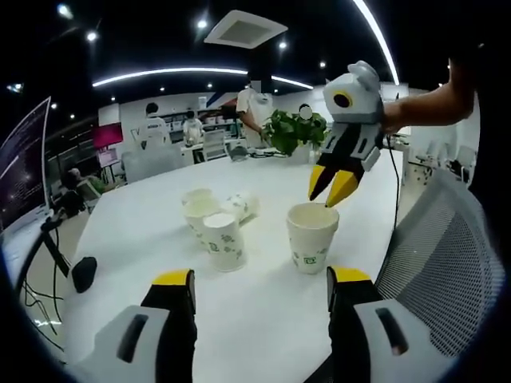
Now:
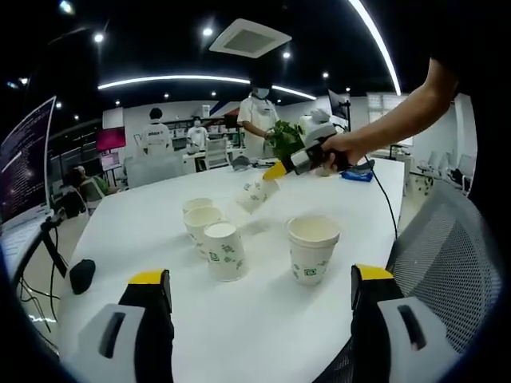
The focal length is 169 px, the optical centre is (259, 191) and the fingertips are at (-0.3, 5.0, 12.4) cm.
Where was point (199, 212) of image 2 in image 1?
[198, 203]
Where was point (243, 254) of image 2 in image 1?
[242, 243]
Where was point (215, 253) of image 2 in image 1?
[215, 243]
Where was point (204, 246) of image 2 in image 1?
[204, 236]
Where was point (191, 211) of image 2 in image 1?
[190, 203]
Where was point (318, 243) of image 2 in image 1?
[317, 231]
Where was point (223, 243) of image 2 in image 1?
[223, 233]
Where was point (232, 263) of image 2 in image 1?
[232, 253]
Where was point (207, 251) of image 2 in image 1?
[207, 242]
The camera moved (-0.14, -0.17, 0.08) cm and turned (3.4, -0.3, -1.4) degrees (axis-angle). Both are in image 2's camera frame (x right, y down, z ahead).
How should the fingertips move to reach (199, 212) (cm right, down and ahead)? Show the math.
Same point in image 1: (198, 203)
Lens distortion: small
With the camera's turn undone = (198, 203) rotated by (-3.4, 0.3, 1.4) degrees = (198, 212)
Shift in x = 198 - 199 = -1 px, too small to triangulate
Depth by eye ~ 30.8 cm
Right of the camera ~ -11.5 cm
Down from the camera ~ 4.1 cm
Offset = (right, down, depth) - fingertips = (-11.5, 4.1, 30.8) - (-0.3, 5.0, 12.4) = (-11.2, -0.9, 18.4) cm
Between the fingers? no
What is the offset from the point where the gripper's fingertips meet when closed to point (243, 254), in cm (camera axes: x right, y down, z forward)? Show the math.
Same point in image 1: (242, 243)
Lens distortion: small
With the camera's turn undone = (242, 243) rotated by (-3.4, 0.3, 1.4) degrees = (241, 254)
Shift in x = 241 - 243 = -2 px, too small to triangulate
Depth by eye ~ 25.9 cm
Right of the camera ~ -2.6 cm
Down from the camera ~ 10.2 cm
Offset = (right, down, depth) - fingertips = (-2.6, 10.2, 25.9) - (-0.3, 5.0, 12.4) = (-2.3, 5.2, 13.5) cm
Between the fingers? no
